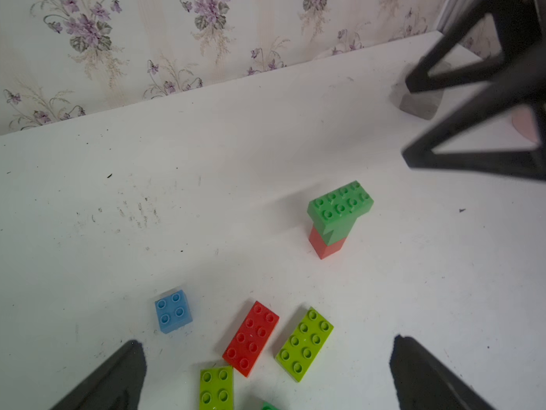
[request] Looking at the image, is the small green brick at <307, 339> situated on the gripper's left or right?
[reply] Right
[request] State the distance between the gripper fingertips and the blue square. A rough figure will do.
[reply] 0.23 metres
[request] i need the depth for the small green brick at <307, 339>
A rough figure will do.
[reply] 0.28 metres
